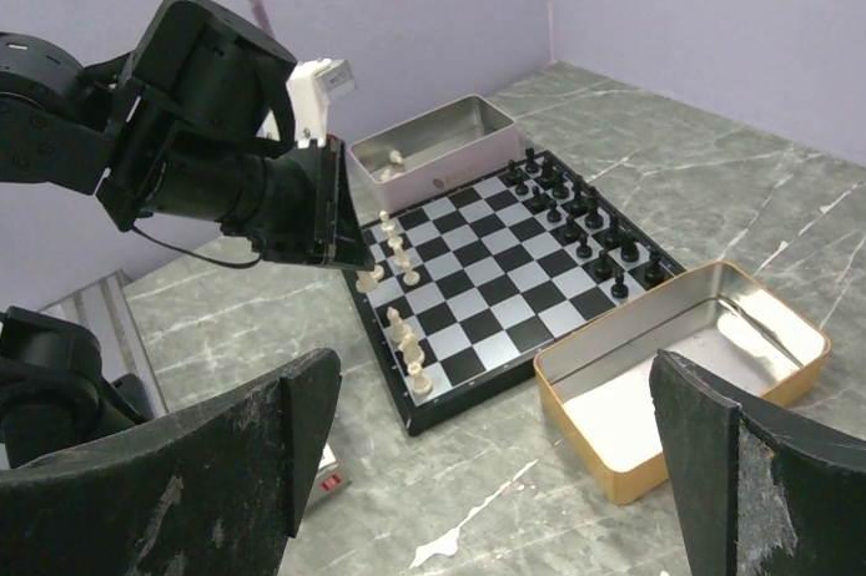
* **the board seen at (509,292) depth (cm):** 51
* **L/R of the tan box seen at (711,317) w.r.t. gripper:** right
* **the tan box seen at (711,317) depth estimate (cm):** 47
